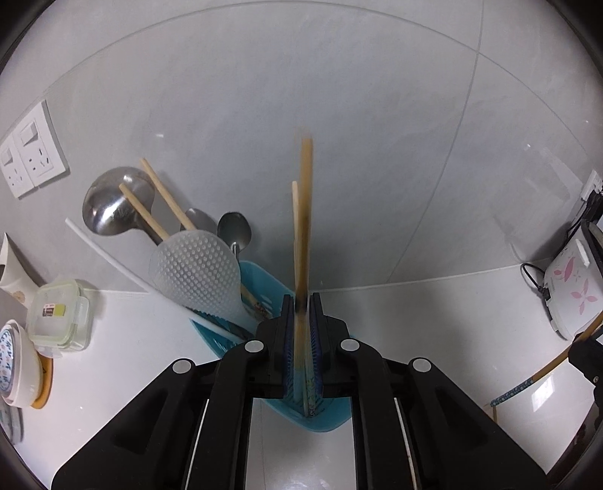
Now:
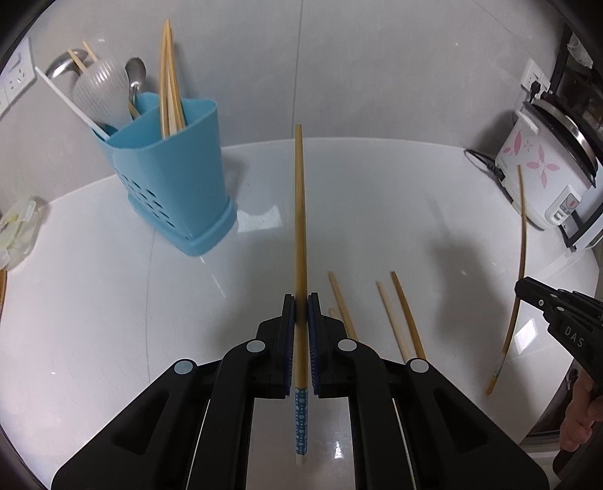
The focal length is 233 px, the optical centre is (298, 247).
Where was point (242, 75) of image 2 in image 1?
[360, 237]
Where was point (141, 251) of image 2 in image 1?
hidden
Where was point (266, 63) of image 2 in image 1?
[388, 227]
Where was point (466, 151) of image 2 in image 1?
[521, 266]
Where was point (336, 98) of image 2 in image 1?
[437, 253]
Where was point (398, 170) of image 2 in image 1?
[471, 318]
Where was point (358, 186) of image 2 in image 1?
[440, 345]
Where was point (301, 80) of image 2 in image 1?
[414, 241]
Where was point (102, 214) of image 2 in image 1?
[186, 349]
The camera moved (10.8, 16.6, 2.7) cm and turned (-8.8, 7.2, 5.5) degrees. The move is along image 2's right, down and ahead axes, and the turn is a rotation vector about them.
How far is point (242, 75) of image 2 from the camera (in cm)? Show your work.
In image 1: (360, 237)
Lens distortion: too large to triangulate
Estimated depth: about 23.5 cm
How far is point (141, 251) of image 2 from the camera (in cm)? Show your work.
In image 1: hidden, so can't triangulate
Estimated depth: about 22.4 cm
